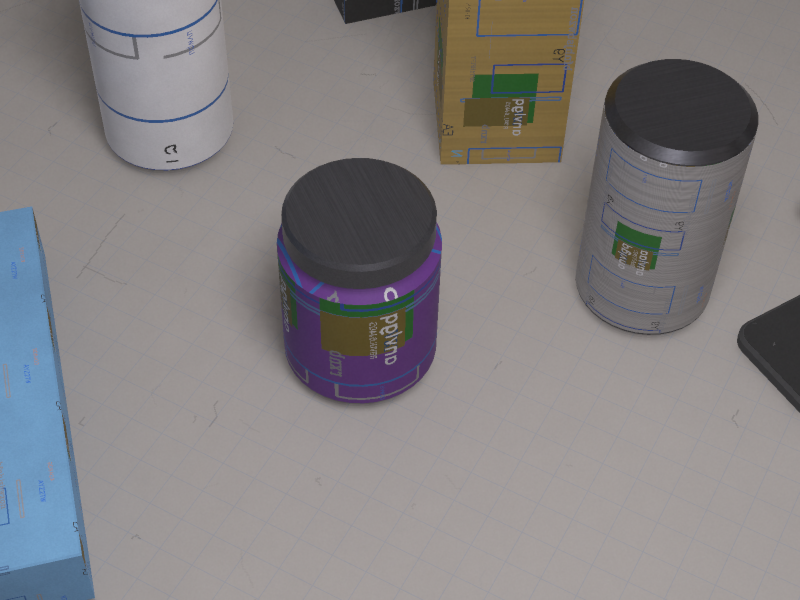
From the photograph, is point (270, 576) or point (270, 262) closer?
point (270, 576)

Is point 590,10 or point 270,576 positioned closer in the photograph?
point 270,576

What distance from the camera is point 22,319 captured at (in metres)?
0.65

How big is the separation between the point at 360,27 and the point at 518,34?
6.37 inches

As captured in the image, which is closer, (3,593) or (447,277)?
(3,593)

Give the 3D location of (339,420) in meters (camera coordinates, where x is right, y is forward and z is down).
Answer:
(-0.028, 0.657, 0.055)

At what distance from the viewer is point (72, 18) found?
834 mm

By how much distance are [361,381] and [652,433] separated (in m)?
0.14

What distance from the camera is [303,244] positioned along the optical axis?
59.6 cm

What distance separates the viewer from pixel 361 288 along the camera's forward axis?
598mm

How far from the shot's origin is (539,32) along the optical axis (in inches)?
27.37

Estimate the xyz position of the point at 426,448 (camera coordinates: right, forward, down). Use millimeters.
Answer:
(12, 648, 67)

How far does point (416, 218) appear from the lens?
0.61 metres

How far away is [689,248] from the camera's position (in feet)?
2.10

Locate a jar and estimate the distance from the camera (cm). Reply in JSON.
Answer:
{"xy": [359, 279], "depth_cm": 59.4}

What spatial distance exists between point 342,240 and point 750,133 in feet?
0.58

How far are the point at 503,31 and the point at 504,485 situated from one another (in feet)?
0.72

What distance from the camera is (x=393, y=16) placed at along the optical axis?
0.84m
